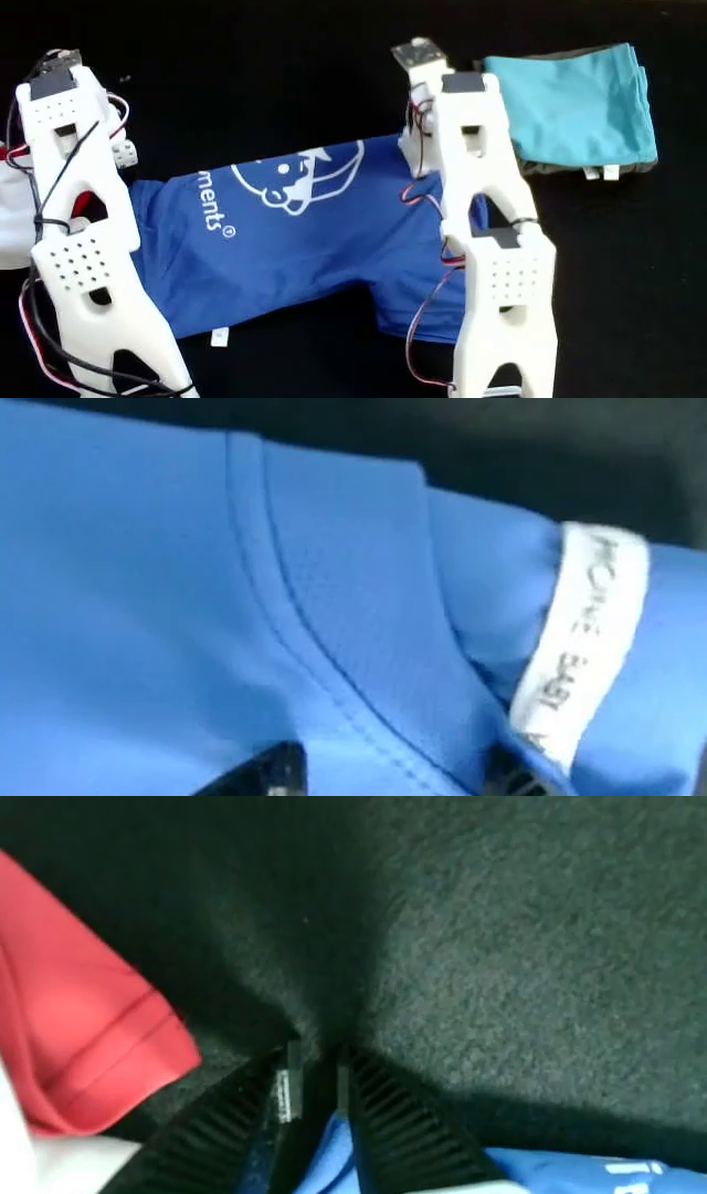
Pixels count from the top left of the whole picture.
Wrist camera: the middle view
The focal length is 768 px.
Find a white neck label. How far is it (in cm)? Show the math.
Pixel: (577, 649)
Endpoints: (548, 757), (614, 529)
Size in pixels = sqrt((614 - 548)^2 + (757 - 529)^2) = 237 px
Actual size: about 3.6 cm
Distance from the camera = focal length * actual size / size in pixels = 768 * 3.6 / 237 = 11.7 cm
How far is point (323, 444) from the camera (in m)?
0.11
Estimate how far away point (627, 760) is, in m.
0.12
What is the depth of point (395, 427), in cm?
11.3
